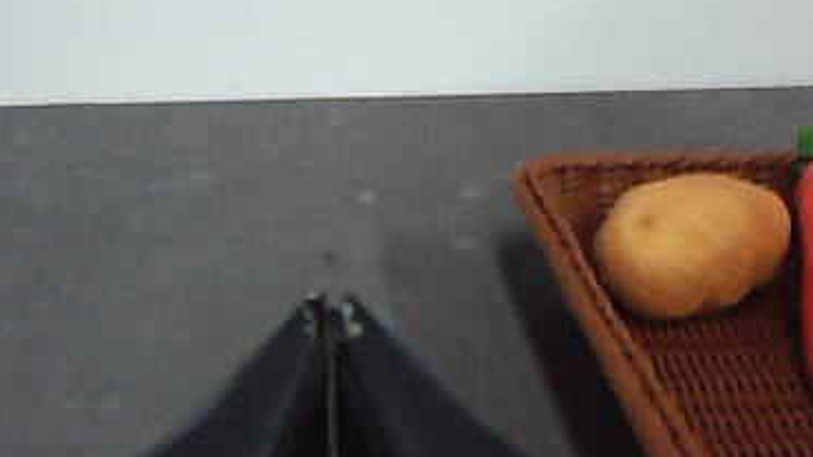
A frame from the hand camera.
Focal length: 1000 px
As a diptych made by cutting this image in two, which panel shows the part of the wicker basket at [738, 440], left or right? right
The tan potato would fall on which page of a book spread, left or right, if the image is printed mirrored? left
